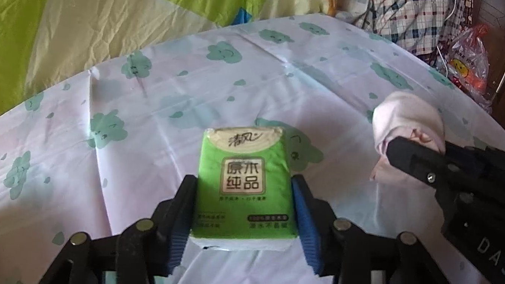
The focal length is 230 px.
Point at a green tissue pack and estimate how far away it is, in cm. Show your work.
Pixel: (244, 202)
Opposite edges: (197, 188), (291, 188)
Apparent size = 291 - 197 = 94 px
Real size ≈ 4.6 cm
Distance from the camera = focal length × real size / apparent size = 230 × 4.6 / 94 = 11.3 cm
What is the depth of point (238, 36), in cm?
34.8
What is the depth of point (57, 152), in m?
0.18
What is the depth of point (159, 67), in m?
0.28
